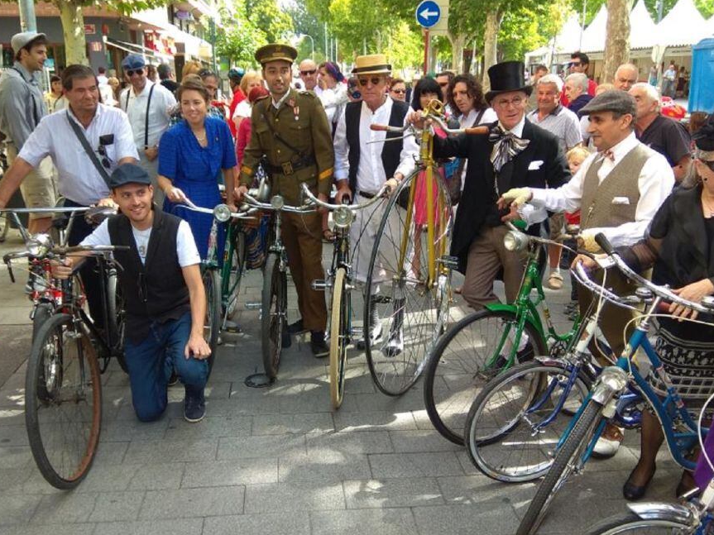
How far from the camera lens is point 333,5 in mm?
51137

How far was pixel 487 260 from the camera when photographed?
172 inches

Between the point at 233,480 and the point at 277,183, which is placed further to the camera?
the point at 277,183

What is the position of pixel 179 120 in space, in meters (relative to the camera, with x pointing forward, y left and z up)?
(6.32, 1.63, 1.35)

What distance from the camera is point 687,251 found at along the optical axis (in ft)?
10.2

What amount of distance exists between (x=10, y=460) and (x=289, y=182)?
248cm

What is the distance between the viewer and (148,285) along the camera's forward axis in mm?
3931

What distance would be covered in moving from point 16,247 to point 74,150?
428cm

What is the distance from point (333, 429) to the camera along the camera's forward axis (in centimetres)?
403

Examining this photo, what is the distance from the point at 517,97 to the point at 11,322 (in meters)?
4.39

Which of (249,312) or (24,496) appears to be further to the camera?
(249,312)

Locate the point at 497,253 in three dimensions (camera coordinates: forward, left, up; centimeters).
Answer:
(435, -88, 9)

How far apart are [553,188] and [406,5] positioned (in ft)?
69.1

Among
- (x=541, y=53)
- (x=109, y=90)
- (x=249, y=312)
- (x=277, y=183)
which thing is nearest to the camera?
(x=277, y=183)

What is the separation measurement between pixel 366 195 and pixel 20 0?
4.60 metres

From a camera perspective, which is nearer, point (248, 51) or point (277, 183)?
point (277, 183)

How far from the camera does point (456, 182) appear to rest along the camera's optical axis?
5.81 m

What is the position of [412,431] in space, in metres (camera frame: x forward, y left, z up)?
(4.02, -0.32, -0.95)

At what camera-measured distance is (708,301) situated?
2545mm

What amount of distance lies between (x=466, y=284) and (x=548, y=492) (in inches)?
72.1

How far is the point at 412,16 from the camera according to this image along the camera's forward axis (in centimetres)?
2490

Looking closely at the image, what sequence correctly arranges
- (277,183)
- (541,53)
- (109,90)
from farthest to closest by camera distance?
(541,53) > (109,90) > (277,183)

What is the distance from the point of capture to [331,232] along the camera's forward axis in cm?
458
